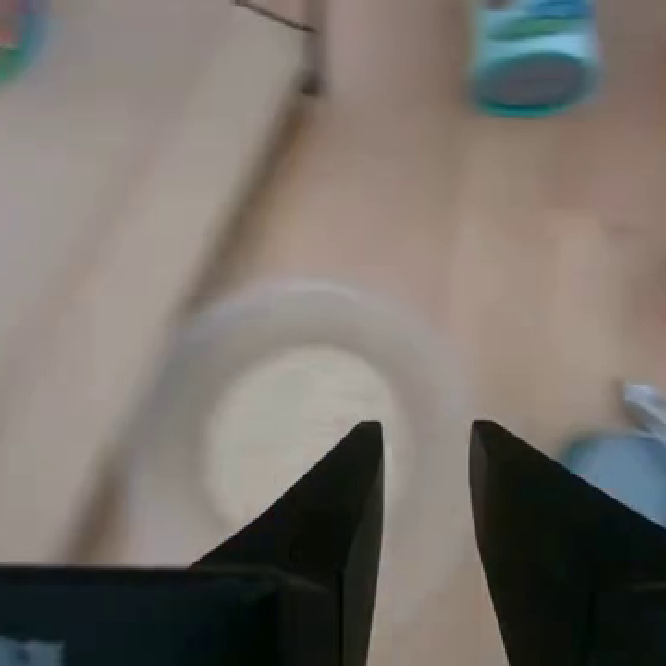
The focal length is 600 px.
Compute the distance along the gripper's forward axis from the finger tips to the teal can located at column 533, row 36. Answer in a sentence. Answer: Projected onto the approach axis, the distance from the fingertips to the teal can located at column 533, row 36 comes to 215 mm.
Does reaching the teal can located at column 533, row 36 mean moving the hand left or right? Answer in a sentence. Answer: The side of the gripper that the teal can located at column 533, row 36 is on is the right.
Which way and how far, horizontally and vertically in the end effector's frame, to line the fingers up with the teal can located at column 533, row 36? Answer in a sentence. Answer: In the gripper's own frame, pointing the fingers straight at the teal can located at column 533, row 36 calls for a shift of 67 mm right and 94 mm up.
